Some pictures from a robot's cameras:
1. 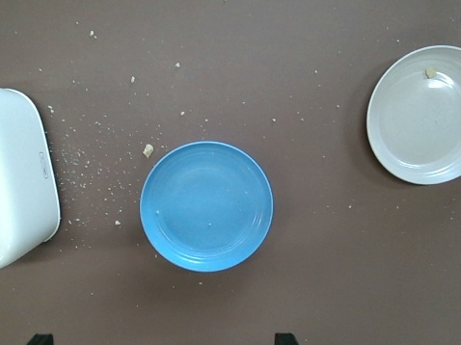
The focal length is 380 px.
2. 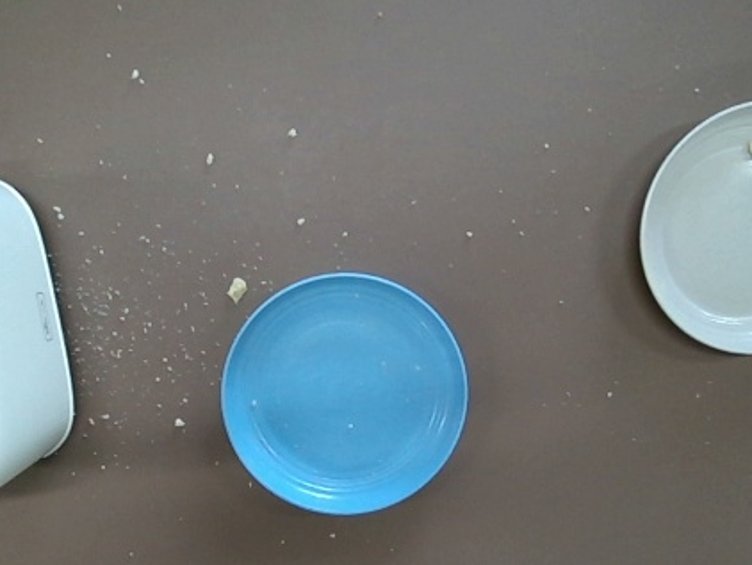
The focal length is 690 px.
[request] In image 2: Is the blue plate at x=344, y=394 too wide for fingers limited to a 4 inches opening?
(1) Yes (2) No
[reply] 1
